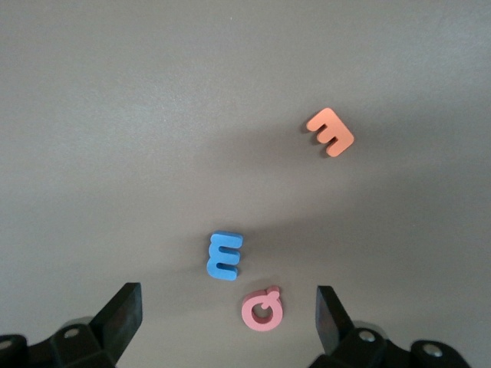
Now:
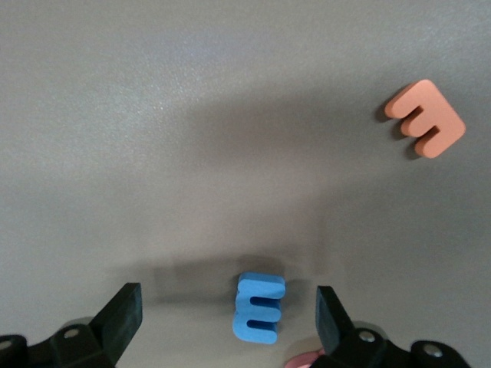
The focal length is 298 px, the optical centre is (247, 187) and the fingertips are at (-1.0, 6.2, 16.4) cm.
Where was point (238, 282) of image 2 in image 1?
[211, 236]
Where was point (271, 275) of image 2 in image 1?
[233, 232]
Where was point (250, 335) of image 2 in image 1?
[218, 274]
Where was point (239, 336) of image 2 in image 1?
[211, 274]
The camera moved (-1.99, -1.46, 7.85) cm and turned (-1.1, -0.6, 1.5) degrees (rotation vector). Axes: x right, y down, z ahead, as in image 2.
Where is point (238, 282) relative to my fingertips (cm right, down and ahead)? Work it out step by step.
Same point in image 1: (211, 236)
Lens distortion: small
Without the rotation = (211, 236) rotated by (1.1, 0.6, -1.5) degrees = (215, 231)
Disparity in y = 231 - 282 = -51 px
Pixels from centre = 231 - 187 = 44 px
Depth = (focal length * move down - pixels from centre * move ahead) / disparity = (298 * (-1.46) - 44 * 7.85) / (-51) = (-435.08 - 345.4) / (-51) = -780.48 / (-51) = 15.3 cm
Right of the camera = (x - centre x) * depth / focal length = (238 - 247) * 15.3 / 298 = -0.5 cm
Down from the camera = (y - centre y) * depth / focal length = (282 - 187) * 15.3 / 298 = 4.9 cm
Offset = (right, down, depth) - fingertips = (-0.5, 4.9, 15.3) - (-1.0, 6.2, 16.4) = (0.5, -1.3, -1.1) cm
Is that point where the fingertips would close? maybe
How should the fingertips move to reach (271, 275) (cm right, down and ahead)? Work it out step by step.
Same point in image 1: (233, 232)
Lens distortion: small
Without the rotation = (233, 232) rotated by (1.1, 0.6, -1.5) degrees = (237, 226)
Disparity in y = 226 - 275 = -49 px
Pixels from centre = 226 - 187 = 39 px
Depth = (focal length * move down - pixels from centre * move ahead) / disparity = (298 * (-1.46) - 39 * 7.85) / (-49) = (-435.08 - 306.15) / (-49) = -741.23 / (-49) = 15.1 cm
Right of the camera = (x - centre x) * depth / focal length = (271 - 247) * 15.1 / 298 = 1.2 cm
Down from the camera = (y - centre y) * depth / focal length = (275 - 187) * 15.1 / 298 = 4.5 cm
Offset = (right, down, depth) - fingertips = (1.2, 4.5, 15.1) - (-1.0, 6.2, 16.4) = (2.2, -1.7, -1.3) cm
Is that point where the fingertips would close? maybe
